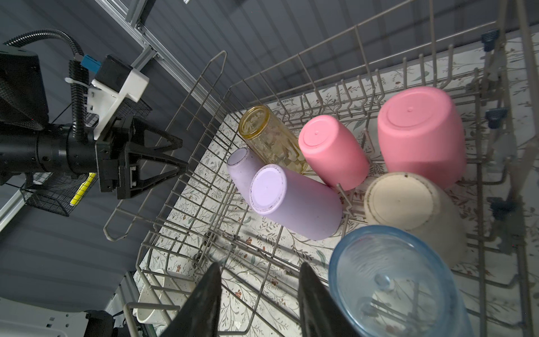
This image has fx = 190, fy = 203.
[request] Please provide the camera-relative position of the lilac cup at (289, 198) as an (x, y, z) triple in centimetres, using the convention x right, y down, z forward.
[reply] [3.3, 3.6, 21.3]
